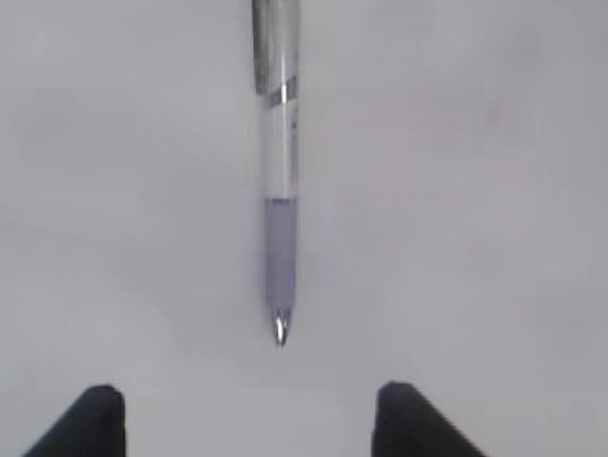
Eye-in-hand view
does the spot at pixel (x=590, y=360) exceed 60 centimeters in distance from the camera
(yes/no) no
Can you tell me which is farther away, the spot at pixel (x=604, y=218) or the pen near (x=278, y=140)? That's the spot at pixel (x=604, y=218).
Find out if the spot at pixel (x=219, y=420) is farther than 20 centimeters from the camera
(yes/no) yes
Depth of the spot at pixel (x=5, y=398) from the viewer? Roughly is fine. It's 27 centimeters away.
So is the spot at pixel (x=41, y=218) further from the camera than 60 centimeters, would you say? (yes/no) no
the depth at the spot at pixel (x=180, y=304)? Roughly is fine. Depth: 28 centimeters.
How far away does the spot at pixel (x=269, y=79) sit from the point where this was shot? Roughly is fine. 26 centimeters, roughly.
